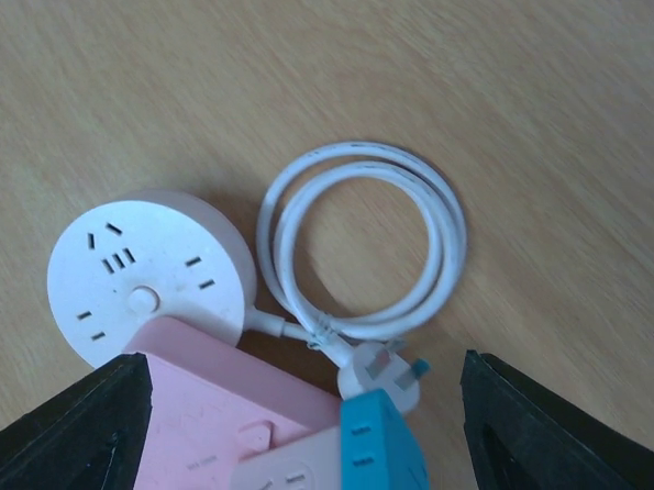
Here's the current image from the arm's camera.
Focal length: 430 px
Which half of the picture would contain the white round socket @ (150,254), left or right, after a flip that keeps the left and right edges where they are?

left

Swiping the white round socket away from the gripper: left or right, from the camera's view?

left

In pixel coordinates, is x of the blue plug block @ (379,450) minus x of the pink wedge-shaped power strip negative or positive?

positive

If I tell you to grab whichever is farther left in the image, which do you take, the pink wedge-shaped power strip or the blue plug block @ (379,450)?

the pink wedge-shaped power strip

